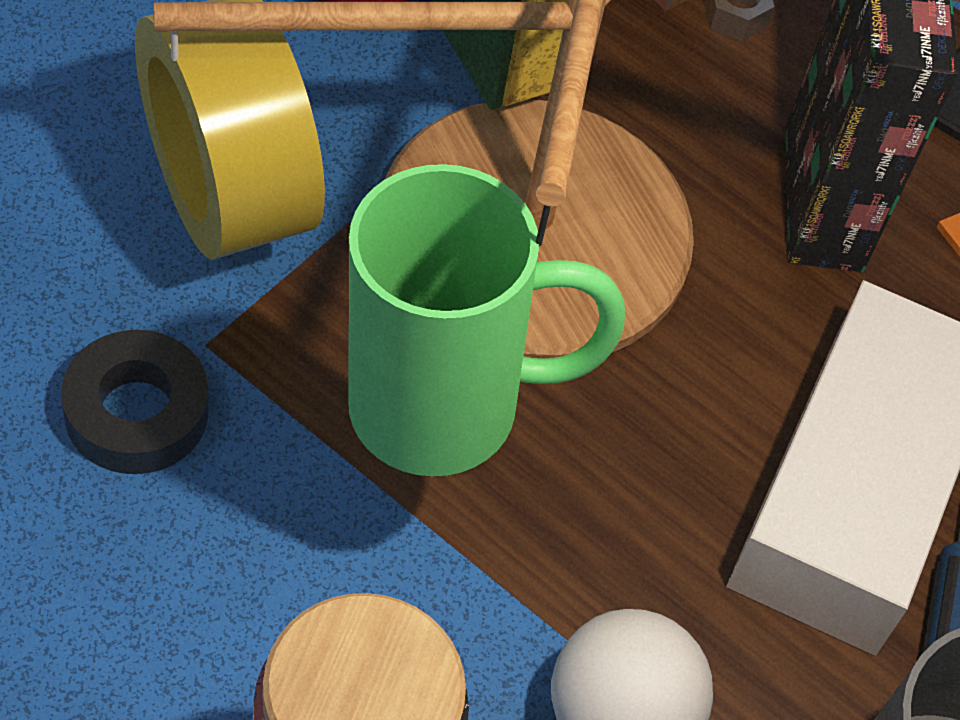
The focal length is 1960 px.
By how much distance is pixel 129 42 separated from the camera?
100.9 centimetres

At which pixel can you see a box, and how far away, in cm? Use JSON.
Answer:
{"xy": [862, 475], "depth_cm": 85.8}

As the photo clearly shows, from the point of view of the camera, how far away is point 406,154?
3.187ft

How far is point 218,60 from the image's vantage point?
2.719ft

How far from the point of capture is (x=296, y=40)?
1.022 metres

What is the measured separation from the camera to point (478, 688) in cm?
83.7

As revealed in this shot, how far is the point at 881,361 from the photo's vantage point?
89.2 cm

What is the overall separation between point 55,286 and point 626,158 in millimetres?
289

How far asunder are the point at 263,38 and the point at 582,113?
217 mm

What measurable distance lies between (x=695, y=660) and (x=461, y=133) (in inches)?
12.52

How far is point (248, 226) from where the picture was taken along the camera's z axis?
85.1 centimetres

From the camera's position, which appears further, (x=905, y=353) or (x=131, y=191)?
(x=131, y=191)

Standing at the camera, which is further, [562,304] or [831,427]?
[562,304]

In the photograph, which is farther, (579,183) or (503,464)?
(579,183)

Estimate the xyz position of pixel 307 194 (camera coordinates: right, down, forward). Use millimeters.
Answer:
(-75, -72, 853)

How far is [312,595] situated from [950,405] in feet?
0.979

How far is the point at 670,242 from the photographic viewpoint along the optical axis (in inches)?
37.81

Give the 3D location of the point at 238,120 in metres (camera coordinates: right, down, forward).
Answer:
(-0.102, -0.101, 0.826)
